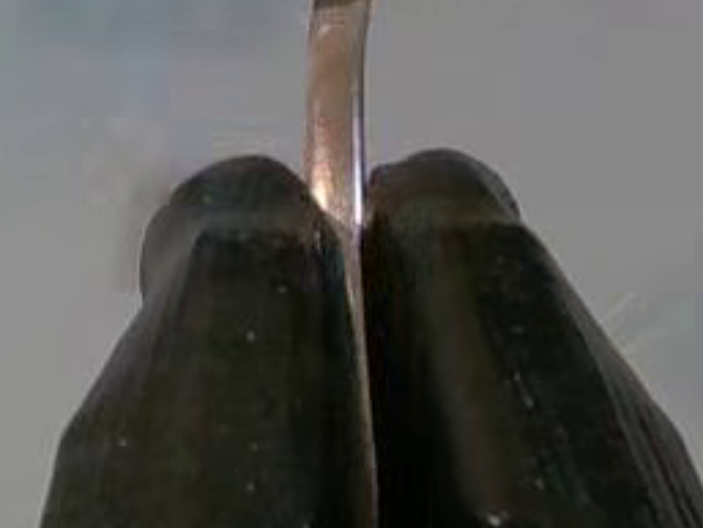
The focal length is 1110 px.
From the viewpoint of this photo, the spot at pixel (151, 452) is 6.3 cm away.
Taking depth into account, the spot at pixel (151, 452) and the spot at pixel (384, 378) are 2.0 cm apart.
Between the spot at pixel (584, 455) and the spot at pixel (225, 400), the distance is 2.0 cm.
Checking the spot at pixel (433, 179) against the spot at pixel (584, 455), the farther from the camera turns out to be the spot at pixel (433, 179).
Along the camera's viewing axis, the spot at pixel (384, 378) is 7.7 cm out.
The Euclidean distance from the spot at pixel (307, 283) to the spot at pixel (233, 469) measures 1.7 cm.
